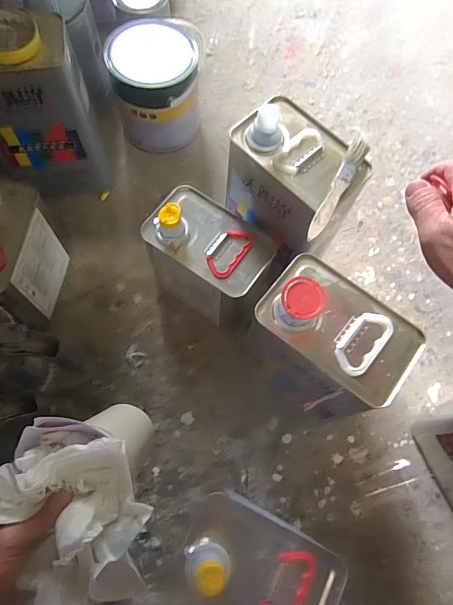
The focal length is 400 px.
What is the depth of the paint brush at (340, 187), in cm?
48.2
